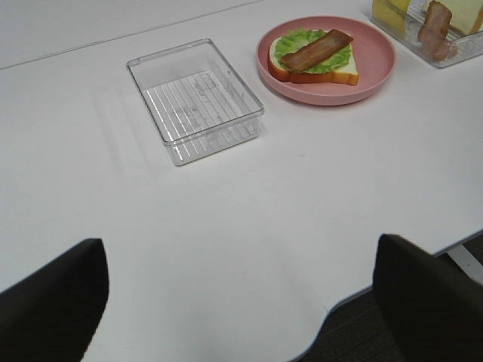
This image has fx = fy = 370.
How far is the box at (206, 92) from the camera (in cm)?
53.6
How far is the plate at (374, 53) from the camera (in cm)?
54.7
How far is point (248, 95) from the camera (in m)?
0.496
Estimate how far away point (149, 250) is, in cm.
39.7
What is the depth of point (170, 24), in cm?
70.2
